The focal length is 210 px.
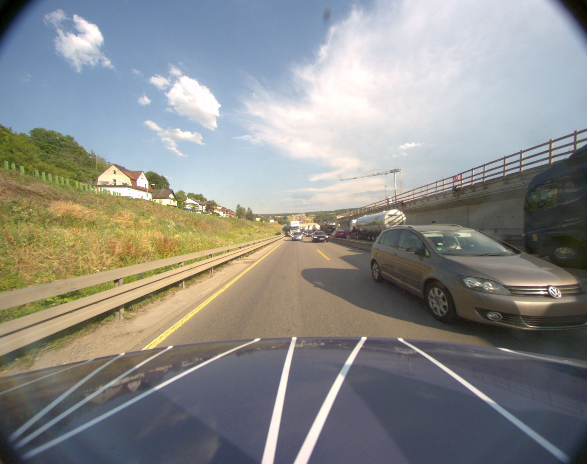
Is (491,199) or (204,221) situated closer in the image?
(491,199)

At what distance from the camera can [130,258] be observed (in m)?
7.82

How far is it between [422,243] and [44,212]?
50.7ft

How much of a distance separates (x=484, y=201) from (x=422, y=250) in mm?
17926

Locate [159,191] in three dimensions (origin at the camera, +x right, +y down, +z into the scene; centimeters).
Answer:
(-5174, -1638, 7924)

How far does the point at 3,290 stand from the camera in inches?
173

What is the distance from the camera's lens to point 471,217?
63.2 ft

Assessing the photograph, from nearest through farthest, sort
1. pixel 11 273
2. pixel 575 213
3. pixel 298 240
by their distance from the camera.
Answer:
pixel 11 273
pixel 575 213
pixel 298 240

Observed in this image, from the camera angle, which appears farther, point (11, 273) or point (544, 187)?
point (544, 187)

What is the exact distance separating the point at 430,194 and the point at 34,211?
31.5 meters

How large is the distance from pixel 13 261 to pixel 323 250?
1460cm

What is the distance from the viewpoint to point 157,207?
1032 inches

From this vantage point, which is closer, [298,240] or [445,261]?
[445,261]

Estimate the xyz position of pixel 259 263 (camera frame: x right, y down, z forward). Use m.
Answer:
(-1.89, 1.54, 11.05)

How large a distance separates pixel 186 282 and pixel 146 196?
7434 centimetres

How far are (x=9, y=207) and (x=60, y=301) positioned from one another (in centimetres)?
1060

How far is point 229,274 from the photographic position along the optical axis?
26.1 feet

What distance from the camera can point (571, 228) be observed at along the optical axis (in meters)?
6.58

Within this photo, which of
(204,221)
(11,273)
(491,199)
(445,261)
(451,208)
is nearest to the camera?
(445,261)

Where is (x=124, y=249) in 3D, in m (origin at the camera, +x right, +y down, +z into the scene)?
(-6.21, 0.54, 7.53)

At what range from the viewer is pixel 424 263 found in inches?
161

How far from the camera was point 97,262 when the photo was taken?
6.62 meters

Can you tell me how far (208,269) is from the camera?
6644 mm
